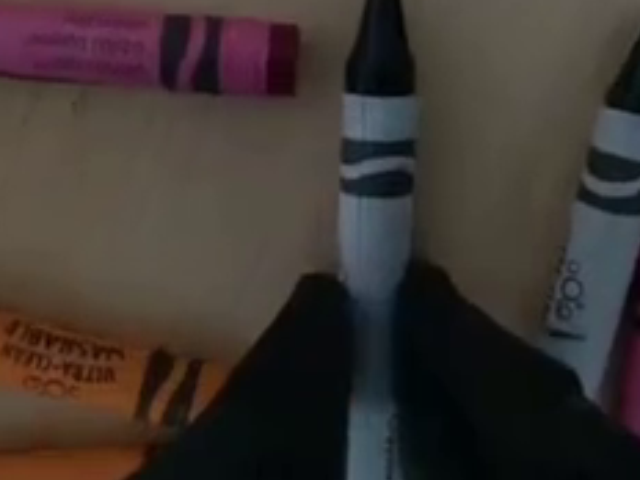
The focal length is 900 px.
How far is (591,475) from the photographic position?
0.203 ft

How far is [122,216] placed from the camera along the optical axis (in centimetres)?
9.2

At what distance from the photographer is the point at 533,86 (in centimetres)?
8.7

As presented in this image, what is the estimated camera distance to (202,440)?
2.62 inches

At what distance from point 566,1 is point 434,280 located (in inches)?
1.24

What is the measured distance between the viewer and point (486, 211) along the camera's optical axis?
91 millimetres

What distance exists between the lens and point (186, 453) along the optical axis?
0.213ft

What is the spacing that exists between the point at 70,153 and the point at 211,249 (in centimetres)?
1.7

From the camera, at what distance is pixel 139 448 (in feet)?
0.33

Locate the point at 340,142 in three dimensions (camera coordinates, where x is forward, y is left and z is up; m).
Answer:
(0.087, -0.002, 0.010)

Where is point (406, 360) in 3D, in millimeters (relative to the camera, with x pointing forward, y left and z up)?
(93, -9, -12)

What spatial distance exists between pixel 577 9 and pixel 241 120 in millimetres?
34

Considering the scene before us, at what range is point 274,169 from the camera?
9.0cm

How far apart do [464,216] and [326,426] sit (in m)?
0.03

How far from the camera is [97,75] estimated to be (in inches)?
3.29

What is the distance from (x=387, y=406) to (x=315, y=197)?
2.5cm

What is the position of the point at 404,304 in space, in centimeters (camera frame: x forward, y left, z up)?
(9.5, -0.9, -0.7)

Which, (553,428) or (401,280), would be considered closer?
(553,428)

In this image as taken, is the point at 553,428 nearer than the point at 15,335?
Yes

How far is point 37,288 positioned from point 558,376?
5.3 cm
